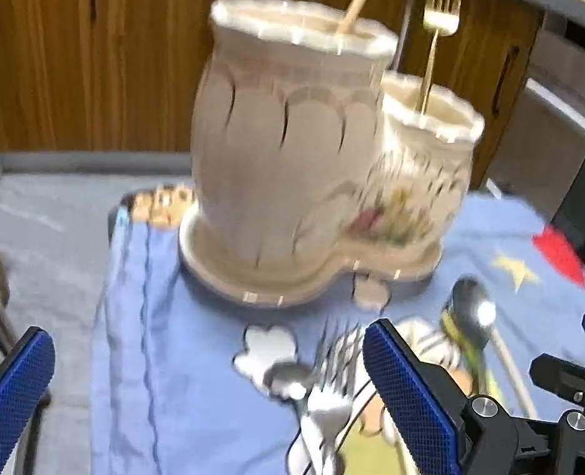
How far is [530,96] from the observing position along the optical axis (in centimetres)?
57.6

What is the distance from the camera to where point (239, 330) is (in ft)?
0.679

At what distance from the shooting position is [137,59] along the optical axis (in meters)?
0.855

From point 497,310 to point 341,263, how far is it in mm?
141

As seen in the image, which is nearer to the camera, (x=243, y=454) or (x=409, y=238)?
(x=243, y=454)

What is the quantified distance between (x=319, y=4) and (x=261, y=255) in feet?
2.990

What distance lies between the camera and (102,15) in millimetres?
749

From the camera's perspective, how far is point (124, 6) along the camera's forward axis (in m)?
0.751

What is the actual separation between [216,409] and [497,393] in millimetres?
172

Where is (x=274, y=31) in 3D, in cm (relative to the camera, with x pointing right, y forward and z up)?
(-0.4, 12.4, 7.3)

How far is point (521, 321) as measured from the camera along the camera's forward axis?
26.0 cm

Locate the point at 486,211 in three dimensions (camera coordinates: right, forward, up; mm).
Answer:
(203, 363, 24)

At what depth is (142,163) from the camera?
3.534 ft

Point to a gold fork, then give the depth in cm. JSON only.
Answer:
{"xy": [438, 27], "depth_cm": 22.8}

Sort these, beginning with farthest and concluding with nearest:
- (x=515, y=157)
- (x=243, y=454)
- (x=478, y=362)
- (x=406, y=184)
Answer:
(x=515, y=157) > (x=478, y=362) > (x=406, y=184) > (x=243, y=454)

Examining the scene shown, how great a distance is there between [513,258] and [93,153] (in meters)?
1.090

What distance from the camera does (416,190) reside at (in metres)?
0.198

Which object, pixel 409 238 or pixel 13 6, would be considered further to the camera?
pixel 13 6
